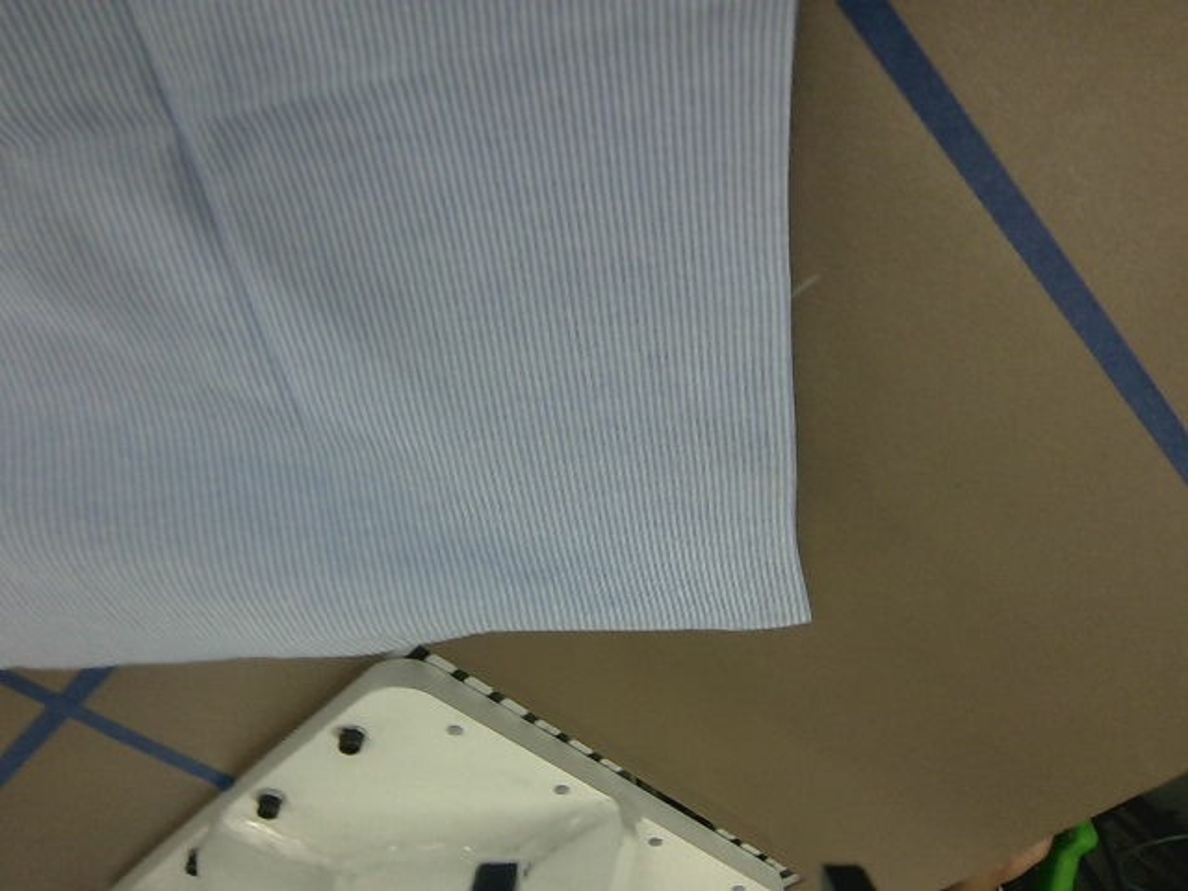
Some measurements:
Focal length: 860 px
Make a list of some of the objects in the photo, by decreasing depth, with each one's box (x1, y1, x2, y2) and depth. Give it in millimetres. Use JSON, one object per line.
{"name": "white plastic tray", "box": [117, 655, 796, 891], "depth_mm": 376}
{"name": "light blue striped cloth", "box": [0, 0, 807, 666], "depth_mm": 251}

